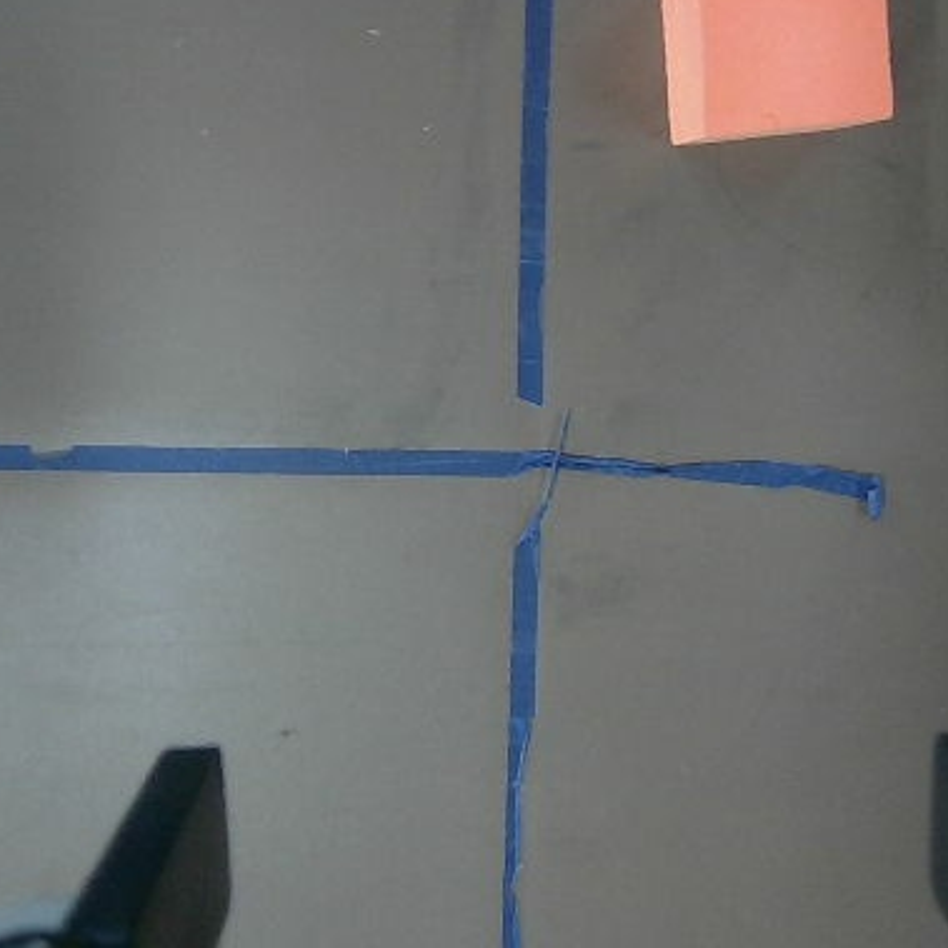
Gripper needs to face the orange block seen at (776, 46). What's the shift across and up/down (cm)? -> Right: 7.7 cm, then up: 13.2 cm
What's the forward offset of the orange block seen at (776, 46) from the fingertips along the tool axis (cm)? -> 22.0 cm
